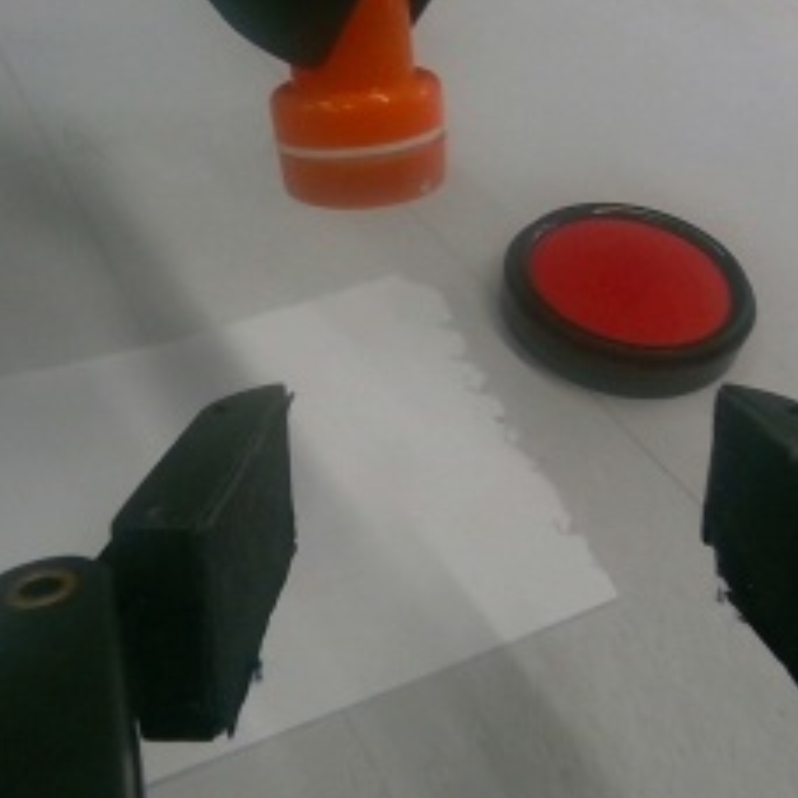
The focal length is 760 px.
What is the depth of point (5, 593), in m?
0.07
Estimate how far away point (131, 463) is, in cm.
17.1
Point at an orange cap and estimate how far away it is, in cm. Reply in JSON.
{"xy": [358, 110], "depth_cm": 9.6}
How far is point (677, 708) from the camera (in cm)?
14.2
